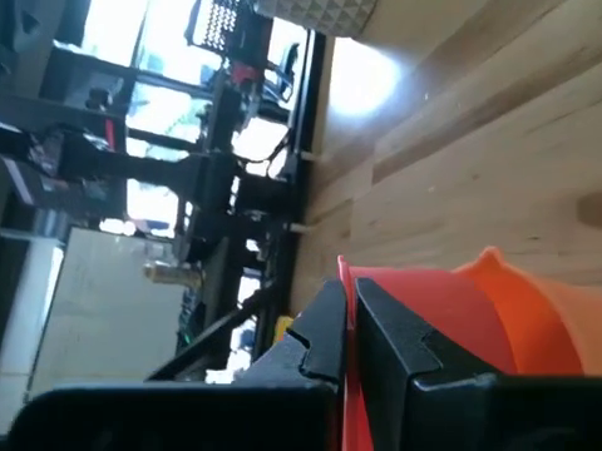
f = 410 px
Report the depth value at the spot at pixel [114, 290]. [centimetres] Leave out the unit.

272.1

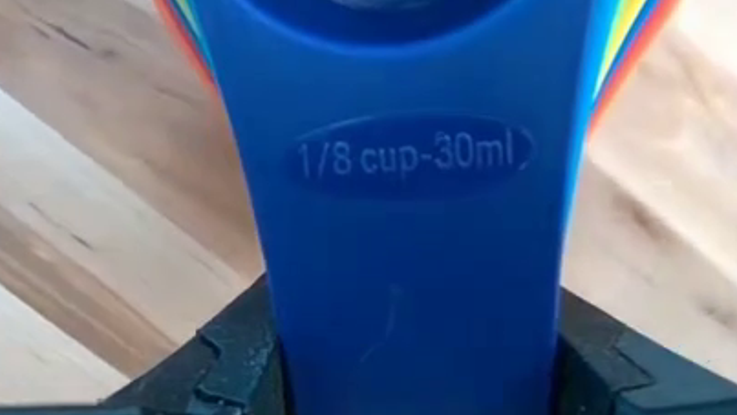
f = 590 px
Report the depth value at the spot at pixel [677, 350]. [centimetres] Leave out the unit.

18.3

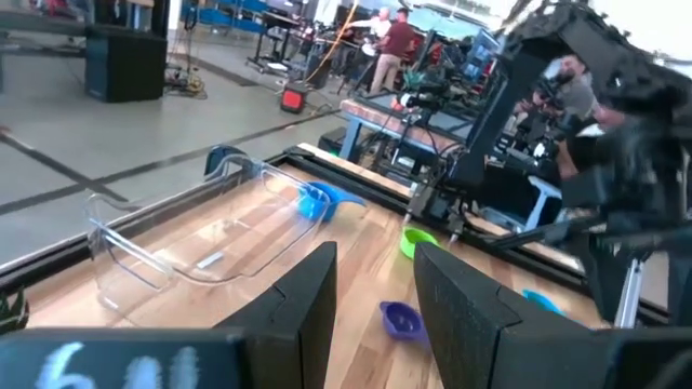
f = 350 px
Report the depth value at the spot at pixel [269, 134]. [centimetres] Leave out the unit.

373.8

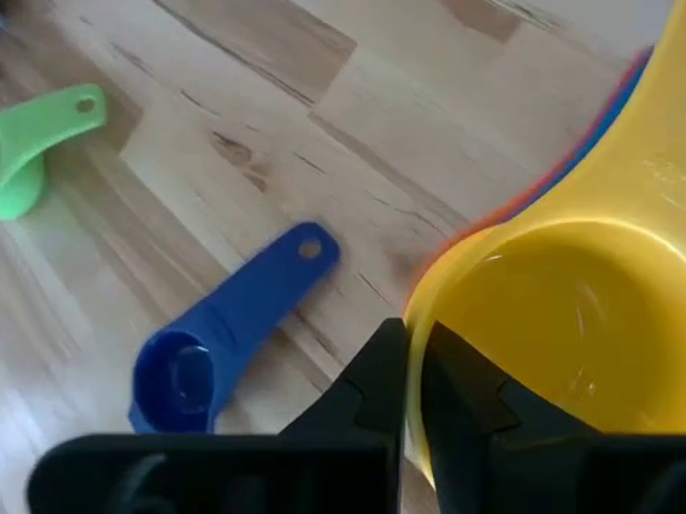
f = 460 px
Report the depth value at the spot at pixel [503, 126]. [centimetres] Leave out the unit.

19.1

